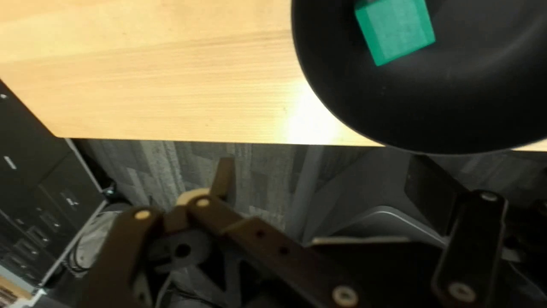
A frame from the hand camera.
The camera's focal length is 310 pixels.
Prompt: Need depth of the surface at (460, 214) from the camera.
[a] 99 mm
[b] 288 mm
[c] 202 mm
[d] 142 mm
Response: a

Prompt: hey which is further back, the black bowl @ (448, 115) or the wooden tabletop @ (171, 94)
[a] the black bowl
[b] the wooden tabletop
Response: b

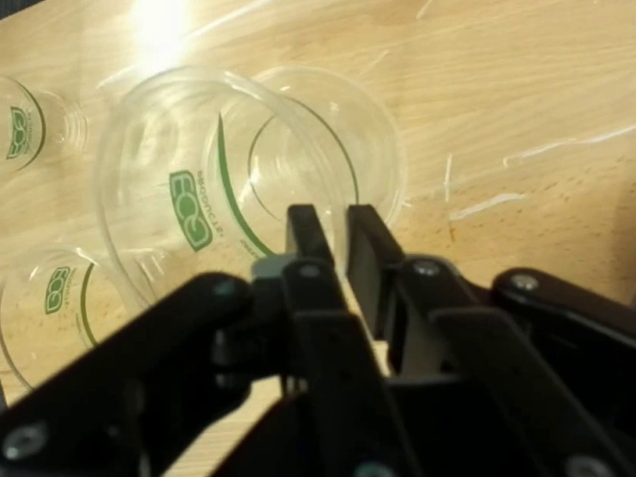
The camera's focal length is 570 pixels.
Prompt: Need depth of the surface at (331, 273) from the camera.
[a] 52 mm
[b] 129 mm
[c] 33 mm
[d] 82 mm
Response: b

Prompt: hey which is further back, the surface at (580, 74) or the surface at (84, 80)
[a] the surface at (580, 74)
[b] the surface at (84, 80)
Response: b

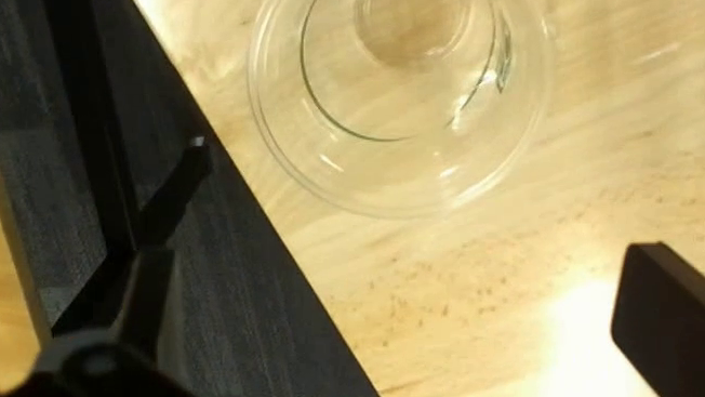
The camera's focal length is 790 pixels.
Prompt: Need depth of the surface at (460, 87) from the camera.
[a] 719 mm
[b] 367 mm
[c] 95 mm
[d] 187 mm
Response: b

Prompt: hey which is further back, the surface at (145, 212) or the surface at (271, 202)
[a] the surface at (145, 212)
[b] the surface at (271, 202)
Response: a

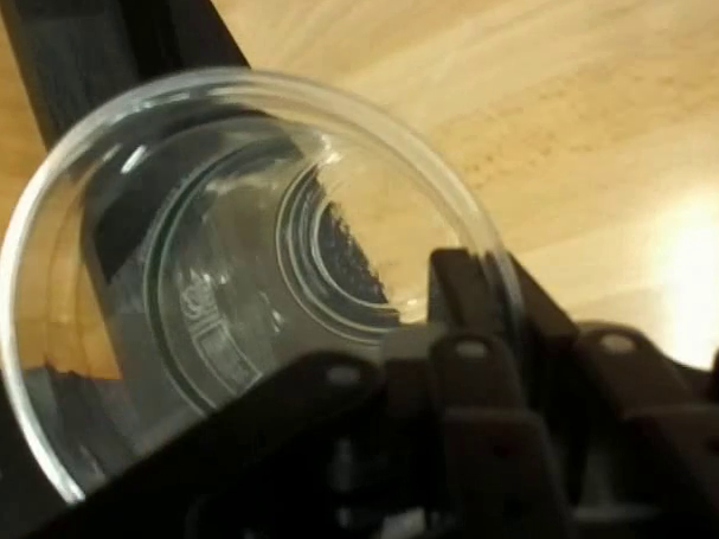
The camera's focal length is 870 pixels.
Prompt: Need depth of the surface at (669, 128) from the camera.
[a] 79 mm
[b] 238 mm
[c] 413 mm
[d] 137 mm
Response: c

